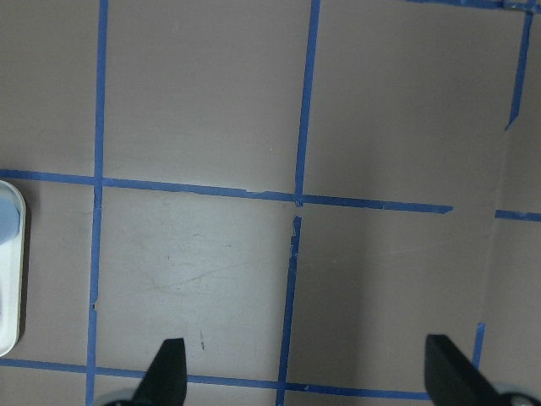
At what distance from the camera does the brown desk near [193, 271] appear?
(1) 0.180 metres
(2) 0.293 metres
(3) 0.110 metres
(4) 0.479 metres
4
So how far is the brown desk near [193, 271] from the white tray near [9, 280]?
(1) 0.222 metres
(2) 0.342 metres
1
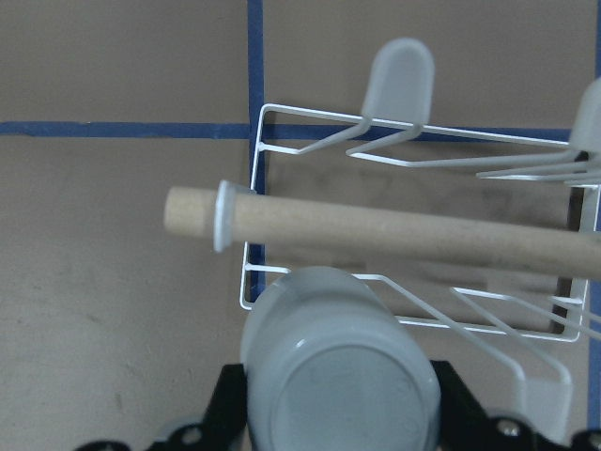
At what distance from the camera does the wooden rod near [405, 231] appear?
(1) 0.119 metres
(2) 1.257 metres
(3) 0.261 metres
(4) 0.573 metres
1
So how far is the pale grey IKEA cup near [338, 371] from the wooden rod near [405, 231]?
(1) 0.147 metres
(2) 0.043 metres
(3) 0.098 metres
(4) 0.065 metres
2
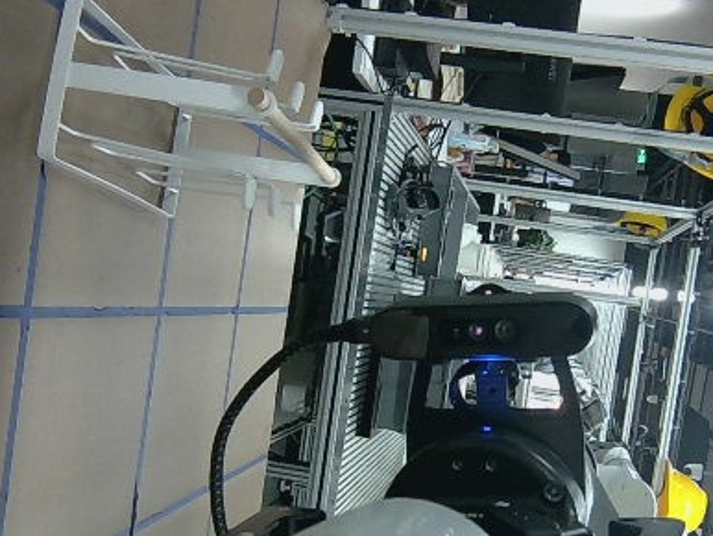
At what distance from the camera does the surface at [287, 19] appear?
(1) 0.289 metres
(2) 0.590 metres
(3) 1.207 metres
(4) 0.141 metres
3
So how far is the surface at [481, 400] from the surface at [263, 113]?
(1) 0.795 metres
(2) 0.408 metres
(3) 0.209 metres
2
